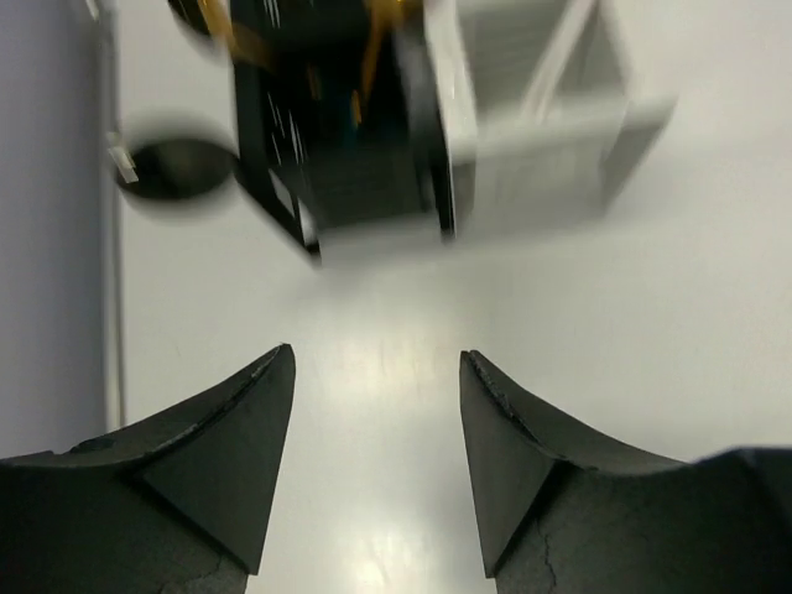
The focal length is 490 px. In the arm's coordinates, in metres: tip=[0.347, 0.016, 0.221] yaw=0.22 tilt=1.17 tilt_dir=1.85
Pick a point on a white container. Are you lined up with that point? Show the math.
White container: at (548, 120)
Spot straight below the gripper: (427, 407)
Error right in the image: about 0.073 m
Error up in the image: about 0.132 m
Image right, in the arm's axes = (cos(yaw), sin(yaw)) = (cos(0.22), sin(0.22)) = (0.976, 0.218)
Image up, in the arm's axes = (-sin(yaw), cos(yaw)) = (-0.218, 0.976)
Move = error right * image right + error up * image up = 0.073 * (0.976, 0.218) + 0.132 * (-0.218, 0.976) = (0.042, 0.145) m
New position = tip + move = (0.347, 0.016) + (0.042, 0.145) = (0.389, 0.161) m
Length of the move = sqrt(0.042^2 + 0.145^2) = 0.151 m
Lined up (within 0.02 m)? 0.151 >= 0.02, so no
